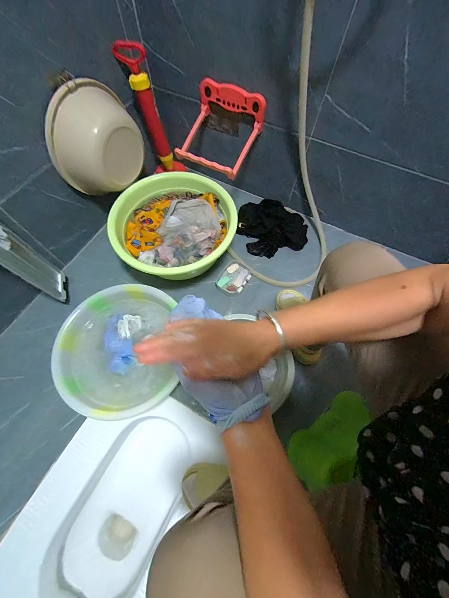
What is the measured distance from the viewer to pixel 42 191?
0.678 m

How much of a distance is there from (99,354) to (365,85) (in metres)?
0.961

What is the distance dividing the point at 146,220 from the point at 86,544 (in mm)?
963

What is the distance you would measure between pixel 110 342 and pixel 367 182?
0.961 metres

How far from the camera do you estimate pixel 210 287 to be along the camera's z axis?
80.7cm

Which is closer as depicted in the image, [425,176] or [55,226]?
[425,176]

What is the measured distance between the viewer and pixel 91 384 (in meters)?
0.609

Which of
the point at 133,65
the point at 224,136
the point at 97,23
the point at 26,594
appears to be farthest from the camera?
the point at 224,136

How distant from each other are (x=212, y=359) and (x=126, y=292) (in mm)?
553

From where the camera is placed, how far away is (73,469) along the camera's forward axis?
0.658 meters

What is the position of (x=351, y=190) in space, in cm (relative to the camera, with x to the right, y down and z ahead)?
(44.9, -38.1, 81.2)

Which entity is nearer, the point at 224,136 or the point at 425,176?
the point at 425,176

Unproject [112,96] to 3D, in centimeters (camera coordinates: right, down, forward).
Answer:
(-33.2, -60.1, 68.5)

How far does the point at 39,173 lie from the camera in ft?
2.131

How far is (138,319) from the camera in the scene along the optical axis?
700mm

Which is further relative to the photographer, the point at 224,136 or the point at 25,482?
the point at 224,136

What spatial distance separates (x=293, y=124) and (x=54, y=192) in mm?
772

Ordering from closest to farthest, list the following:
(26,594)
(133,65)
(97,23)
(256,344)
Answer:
1. (256,344)
2. (26,594)
3. (97,23)
4. (133,65)

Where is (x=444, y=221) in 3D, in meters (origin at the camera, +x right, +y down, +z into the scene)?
(0.708, -0.248, 0.743)

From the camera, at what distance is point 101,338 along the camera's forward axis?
66.8cm

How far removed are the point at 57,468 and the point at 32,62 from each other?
1031 mm

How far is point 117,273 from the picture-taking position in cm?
83.6

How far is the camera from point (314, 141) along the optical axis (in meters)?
0.727
